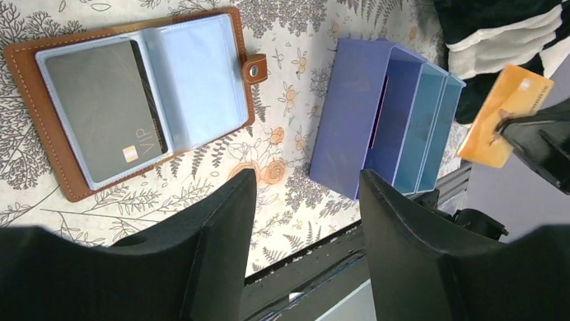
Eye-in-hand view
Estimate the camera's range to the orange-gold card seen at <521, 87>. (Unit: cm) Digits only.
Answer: 28.8
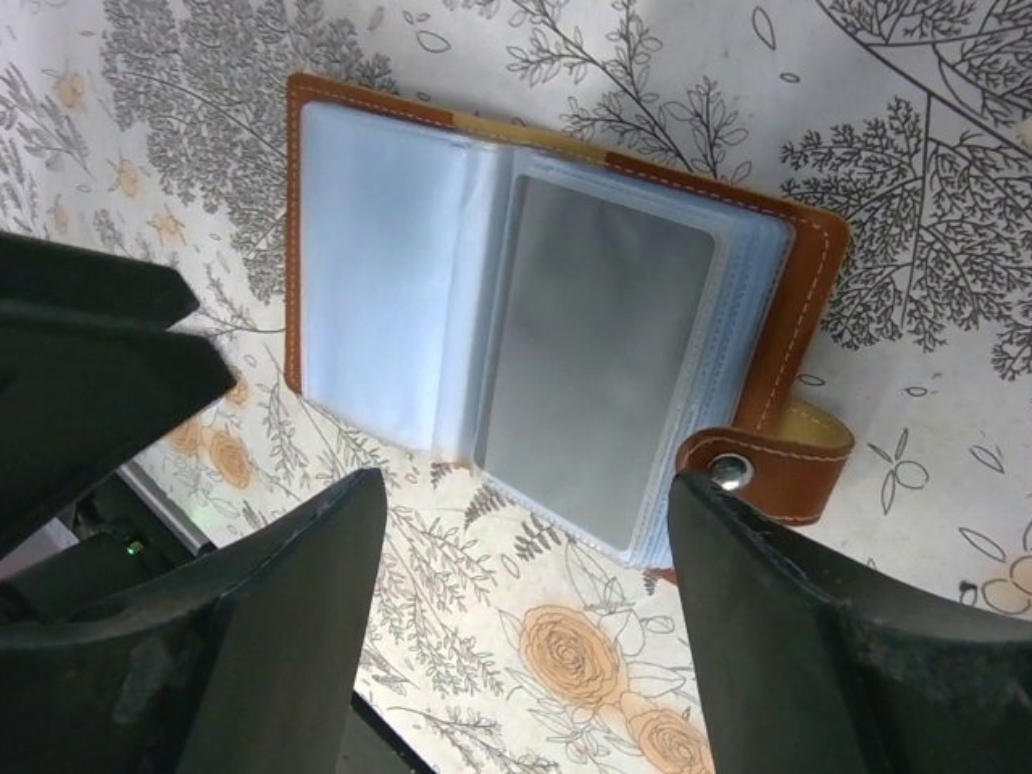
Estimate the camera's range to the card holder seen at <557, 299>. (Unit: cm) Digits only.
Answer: 17.2
